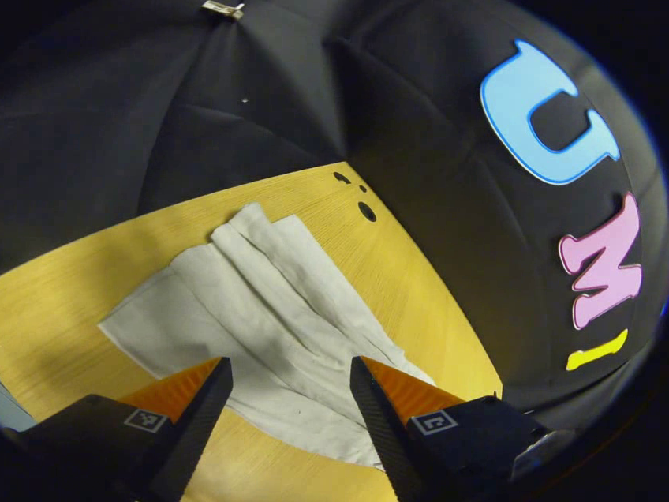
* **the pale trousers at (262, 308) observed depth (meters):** 0.224
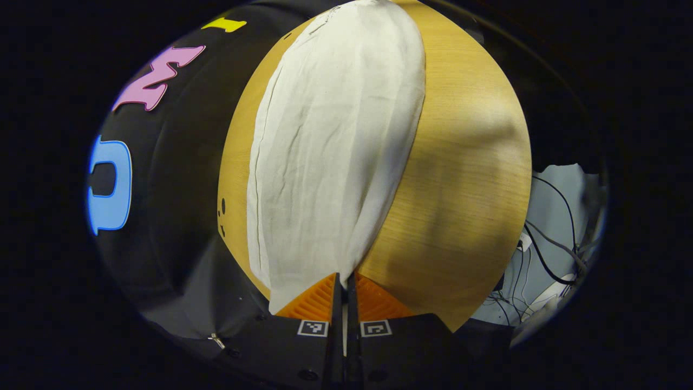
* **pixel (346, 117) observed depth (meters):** 0.157
